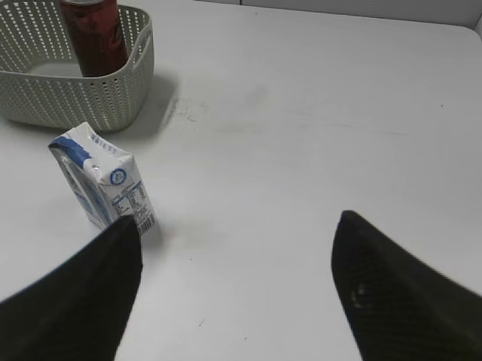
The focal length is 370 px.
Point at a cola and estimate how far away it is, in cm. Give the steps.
Location: (94, 38)
Edge pixels: (71, 40), (122, 29)
Size in the image = sqrt((122 - 71)**2 + (40 - 29)**2) = 52 px
Actual size ~ 5.3 cm
Distance from the camera = focal length * actual size / size in the image = 370 * 5.3 / 52 = 37.7 cm
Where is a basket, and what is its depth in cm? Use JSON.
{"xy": [91, 101], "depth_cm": 39.2}
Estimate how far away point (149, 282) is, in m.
0.316
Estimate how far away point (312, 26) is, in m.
0.607
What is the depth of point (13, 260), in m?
0.330
